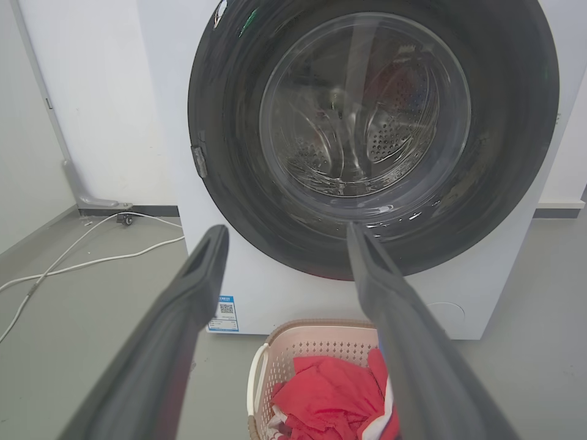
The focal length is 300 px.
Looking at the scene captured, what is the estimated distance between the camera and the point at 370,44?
1.279 ft

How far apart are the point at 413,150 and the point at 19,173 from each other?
3.840 feet

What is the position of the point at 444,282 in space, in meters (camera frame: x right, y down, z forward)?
(0.289, 0.120, 0.565)

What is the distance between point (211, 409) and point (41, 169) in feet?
3.282

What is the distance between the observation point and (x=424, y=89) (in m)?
0.418

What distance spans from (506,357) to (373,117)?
59.9cm

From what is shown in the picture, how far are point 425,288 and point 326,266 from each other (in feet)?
0.700

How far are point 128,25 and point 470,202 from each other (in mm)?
1056

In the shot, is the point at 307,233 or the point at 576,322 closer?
the point at 307,233

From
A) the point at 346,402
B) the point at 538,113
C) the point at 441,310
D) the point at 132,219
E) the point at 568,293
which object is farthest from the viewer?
the point at 132,219

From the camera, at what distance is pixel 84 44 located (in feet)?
3.039

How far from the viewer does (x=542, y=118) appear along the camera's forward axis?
1.184 ft

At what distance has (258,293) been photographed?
613 mm

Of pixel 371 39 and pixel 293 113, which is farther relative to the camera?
pixel 293 113

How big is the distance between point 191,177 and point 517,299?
2.830 ft

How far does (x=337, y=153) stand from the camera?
49.9 centimetres

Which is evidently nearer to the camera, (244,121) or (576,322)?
(244,121)

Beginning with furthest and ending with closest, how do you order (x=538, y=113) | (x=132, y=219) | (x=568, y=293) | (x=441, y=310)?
(x=132, y=219)
(x=568, y=293)
(x=441, y=310)
(x=538, y=113)

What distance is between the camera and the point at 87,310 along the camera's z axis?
80.9 centimetres

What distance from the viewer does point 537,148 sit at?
37.9 cm

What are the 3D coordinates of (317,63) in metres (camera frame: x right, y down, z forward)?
(0.034, -0.222, 0.418)

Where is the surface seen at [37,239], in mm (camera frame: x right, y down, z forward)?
(-902, 71, 1054)

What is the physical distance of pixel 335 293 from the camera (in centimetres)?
59.5
